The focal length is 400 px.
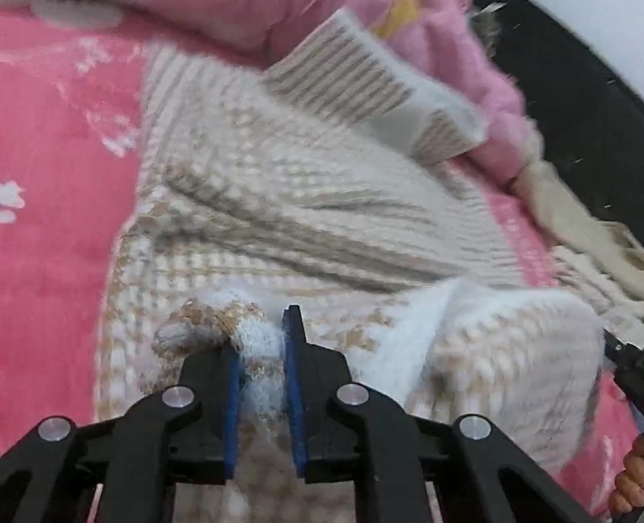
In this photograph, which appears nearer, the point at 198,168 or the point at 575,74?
the point at 198,168

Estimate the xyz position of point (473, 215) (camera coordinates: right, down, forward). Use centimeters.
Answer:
(18.0, -5.0, 44.5)

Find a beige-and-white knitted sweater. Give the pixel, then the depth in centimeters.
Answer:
[291, 212], 25.5 centimeters

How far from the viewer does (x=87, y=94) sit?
0.797 ft

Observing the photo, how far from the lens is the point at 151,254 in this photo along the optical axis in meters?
0.194

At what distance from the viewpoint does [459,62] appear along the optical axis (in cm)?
49.9

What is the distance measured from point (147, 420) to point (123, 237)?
138 millimetres

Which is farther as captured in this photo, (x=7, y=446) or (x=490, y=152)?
(x=490, y=152)

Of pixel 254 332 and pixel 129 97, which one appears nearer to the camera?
pixel 254 332

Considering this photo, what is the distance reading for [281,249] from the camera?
252mm

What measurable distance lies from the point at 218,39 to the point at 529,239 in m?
0.574

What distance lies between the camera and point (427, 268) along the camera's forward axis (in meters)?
0.306

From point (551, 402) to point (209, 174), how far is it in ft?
0.679

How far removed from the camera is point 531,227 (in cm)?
67.2

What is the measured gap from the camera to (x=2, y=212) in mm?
160

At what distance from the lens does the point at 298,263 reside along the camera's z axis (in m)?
0.256

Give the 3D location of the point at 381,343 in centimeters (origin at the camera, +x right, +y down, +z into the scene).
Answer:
(1.7, 2.3, 11.2)

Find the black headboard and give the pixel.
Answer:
(617,101)
